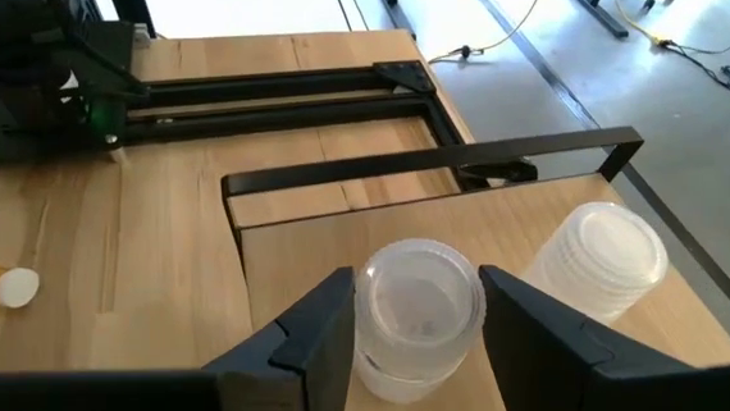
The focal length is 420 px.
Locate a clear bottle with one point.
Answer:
(411,315)

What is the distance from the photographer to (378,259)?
0.342ft

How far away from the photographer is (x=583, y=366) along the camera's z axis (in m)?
0.059

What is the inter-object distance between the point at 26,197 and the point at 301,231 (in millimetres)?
310

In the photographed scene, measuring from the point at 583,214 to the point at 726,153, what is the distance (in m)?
2.361

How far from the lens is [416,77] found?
48.4cm

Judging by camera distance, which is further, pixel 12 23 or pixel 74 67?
pixel 74 67

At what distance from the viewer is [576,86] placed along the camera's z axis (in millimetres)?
2058

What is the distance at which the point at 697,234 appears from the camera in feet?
4.951

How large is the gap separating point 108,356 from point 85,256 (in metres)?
0.088

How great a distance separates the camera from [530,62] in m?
2.160

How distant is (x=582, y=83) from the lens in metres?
2.070

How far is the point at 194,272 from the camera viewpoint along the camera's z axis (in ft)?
1.091

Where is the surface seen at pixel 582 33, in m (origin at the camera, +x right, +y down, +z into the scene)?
(1.295, -1.024, 2.406)

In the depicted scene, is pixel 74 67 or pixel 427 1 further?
pixel 427 1

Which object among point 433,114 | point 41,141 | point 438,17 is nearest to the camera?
point 41,141

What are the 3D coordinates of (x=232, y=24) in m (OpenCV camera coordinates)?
(-0.658, -0.899, 2.097)

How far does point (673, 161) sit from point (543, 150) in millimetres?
2031
